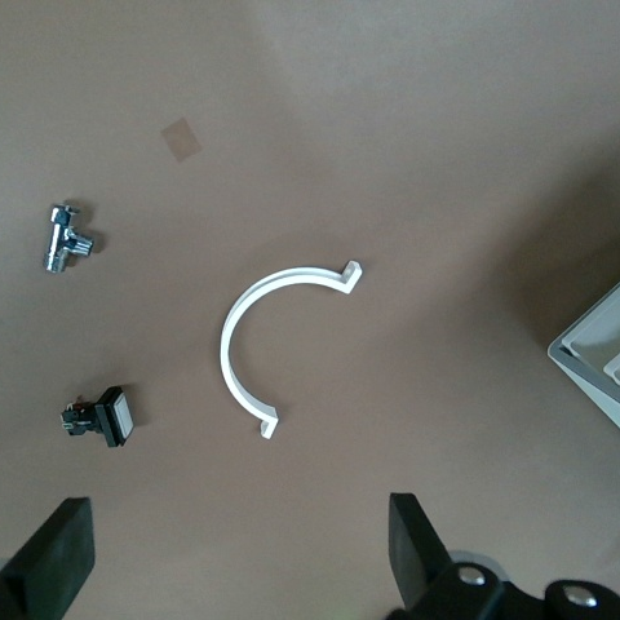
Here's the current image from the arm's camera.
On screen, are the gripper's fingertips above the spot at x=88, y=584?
Yes.

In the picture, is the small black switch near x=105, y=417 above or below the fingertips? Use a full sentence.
The small black switch near x=105, y=417 appears above the fingertips in the picture.

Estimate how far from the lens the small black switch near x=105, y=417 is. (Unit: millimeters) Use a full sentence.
From where the picture was taken, the small black switch near x=105, y=417 is about 472mm away.

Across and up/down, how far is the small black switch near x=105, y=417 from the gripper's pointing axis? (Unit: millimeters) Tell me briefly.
Go 151mm left and 61mm down.

